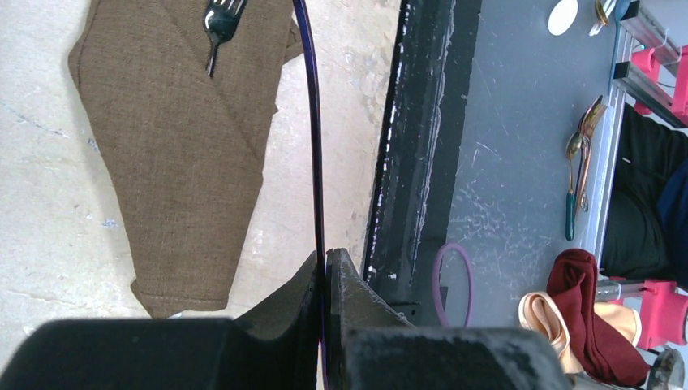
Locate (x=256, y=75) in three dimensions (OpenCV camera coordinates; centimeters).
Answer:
(-7.1, -9.4, 26.6)

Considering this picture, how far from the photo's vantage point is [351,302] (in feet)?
0.304

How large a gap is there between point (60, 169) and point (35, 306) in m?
0.090

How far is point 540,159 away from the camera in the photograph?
1.755ft

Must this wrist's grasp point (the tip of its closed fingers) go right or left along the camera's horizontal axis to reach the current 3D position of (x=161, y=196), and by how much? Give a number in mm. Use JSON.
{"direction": "left", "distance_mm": 116}

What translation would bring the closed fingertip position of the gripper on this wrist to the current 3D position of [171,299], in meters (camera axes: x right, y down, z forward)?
(-0.114, 0.044, 0.090)

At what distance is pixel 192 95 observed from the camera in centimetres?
22.8

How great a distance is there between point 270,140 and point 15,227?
178 mm

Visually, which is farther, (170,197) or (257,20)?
(257,20)

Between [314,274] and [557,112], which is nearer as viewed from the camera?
[314,274]

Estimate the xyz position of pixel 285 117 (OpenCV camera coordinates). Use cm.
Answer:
(-5.6, -7.1, 30.6)

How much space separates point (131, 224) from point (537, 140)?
53.2 centimetres

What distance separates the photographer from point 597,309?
0.619m

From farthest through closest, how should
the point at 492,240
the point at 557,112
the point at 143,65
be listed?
the point at 557,112 > the point at 492,240 > the point at 143,65

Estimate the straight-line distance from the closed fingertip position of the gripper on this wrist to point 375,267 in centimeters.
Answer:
23.5

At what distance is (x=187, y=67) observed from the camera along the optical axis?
0.734ft

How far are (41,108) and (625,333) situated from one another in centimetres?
83.1

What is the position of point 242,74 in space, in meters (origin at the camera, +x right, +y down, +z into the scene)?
(-0.080, -0.093, 0.261)

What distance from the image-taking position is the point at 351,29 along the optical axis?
337 mm

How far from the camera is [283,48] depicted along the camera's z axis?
0.890 ft

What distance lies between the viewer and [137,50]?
21.3 cm

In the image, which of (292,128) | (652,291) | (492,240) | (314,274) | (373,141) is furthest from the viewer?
(652,291)

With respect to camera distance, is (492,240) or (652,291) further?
(652,291)

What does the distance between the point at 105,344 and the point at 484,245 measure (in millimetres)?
488

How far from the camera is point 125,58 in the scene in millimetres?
213

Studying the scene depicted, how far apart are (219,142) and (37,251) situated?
0.132 metres

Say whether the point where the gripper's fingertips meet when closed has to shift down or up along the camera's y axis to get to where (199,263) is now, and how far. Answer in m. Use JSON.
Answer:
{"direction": "down", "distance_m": 0.021}
